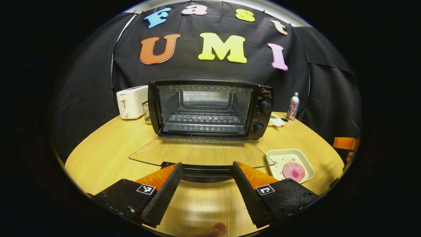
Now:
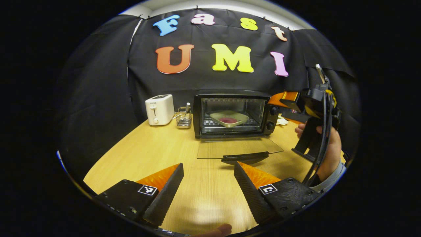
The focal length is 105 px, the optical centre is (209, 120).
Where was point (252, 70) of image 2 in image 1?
[244, 60]
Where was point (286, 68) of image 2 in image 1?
[285, 61]
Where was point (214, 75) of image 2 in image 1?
[200, 65]
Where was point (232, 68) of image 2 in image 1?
[221, 57]
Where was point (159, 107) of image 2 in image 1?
[128, 99]
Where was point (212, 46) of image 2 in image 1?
[201, 35]
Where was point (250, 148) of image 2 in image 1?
[223, 156]
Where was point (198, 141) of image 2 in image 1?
[159, 141]
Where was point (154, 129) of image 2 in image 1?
[123, 123]
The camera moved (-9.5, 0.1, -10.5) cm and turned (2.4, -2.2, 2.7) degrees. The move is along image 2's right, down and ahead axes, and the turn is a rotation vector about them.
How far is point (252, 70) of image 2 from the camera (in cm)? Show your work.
In image 1: (244, 60)
Lens distortion: too large to triangulate
Estimated depth ≈ 69.9 cm
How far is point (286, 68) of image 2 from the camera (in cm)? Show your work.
In image 1: (285, 61)
Lens distortion: too large to triangulate
Estimated depth ≈ 65.5 cm
